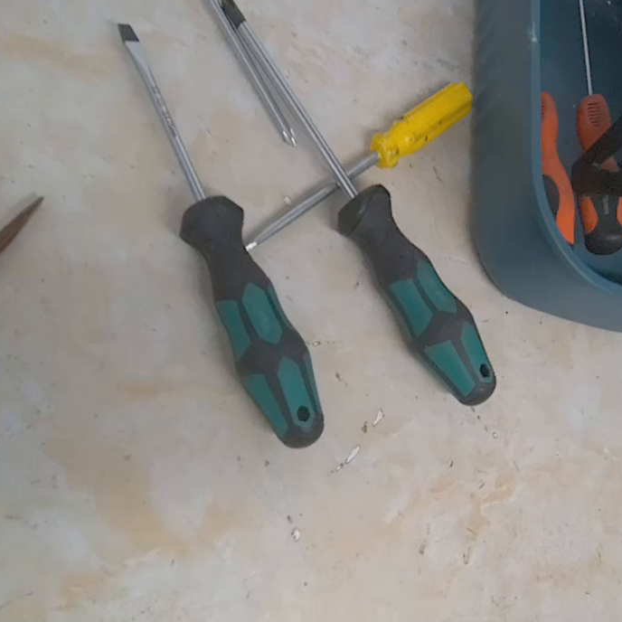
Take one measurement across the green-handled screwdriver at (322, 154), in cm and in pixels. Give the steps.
True size ≈ 20.8 cm
Edges: (220, 4), (487, 398)
Size in the image = √((487 - 220)² + (398 - 4)²) = 476 px
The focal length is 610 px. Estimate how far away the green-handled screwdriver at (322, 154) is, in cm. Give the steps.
Depth = focal length · true size / size in the image = 610 · 20.8 / 476 = 26.7 cm
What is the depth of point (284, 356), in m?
0.24
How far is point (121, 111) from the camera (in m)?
0.25
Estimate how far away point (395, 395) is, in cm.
29.7
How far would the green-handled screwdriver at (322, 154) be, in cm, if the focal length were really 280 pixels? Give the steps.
Depth = focal length · true size / size in the image = 280 · 20.8 / 476 = 12.2 cm
